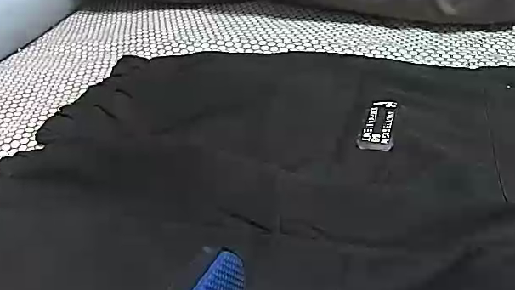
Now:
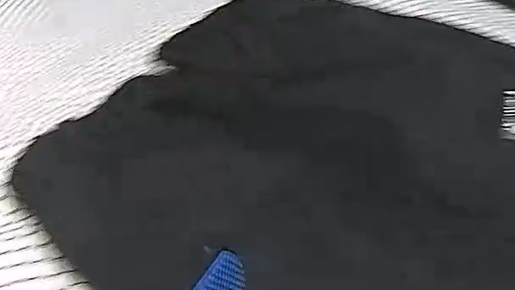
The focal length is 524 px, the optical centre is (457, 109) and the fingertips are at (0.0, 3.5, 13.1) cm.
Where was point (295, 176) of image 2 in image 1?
[165, 223]
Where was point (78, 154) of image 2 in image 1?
out of view
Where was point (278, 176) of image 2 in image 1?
[149, 225]
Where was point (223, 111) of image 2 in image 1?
[81, 172]
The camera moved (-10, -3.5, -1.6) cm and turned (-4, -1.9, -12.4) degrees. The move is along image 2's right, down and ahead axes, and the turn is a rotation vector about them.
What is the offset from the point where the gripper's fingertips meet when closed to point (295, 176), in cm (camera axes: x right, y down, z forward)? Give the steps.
Same point in image 1: (165, 223)
Lens distortion: too large to triangulate
Depth by eye ≈ 31.3 cm
Right of the camera ≈ -10.1 cm
Down from the camera ≈ 4.2 cm
Offset = (right, down, depth) − fingertips = (-10.1, 4.2, 31.3) − (0.0, 3.5, 13.1) = (-10.1, 0.7, 18.2) cm
Between the fingers? no
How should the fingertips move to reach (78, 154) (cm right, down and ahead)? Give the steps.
Same point in image 1: out of view, so can't triangulate
Depth by eye ≈ 24.6 cm
Right of the camera ≈ -22.1 cm
Down from the camera ≈ 2.6 cm
Offset = (right, down, depth) − fingertips = (-22.1, 2.6, 24.6) − (0.0, 3.5, 13.1) = (-22.1, -0.9, 11.5) cm
Between the fingers? no
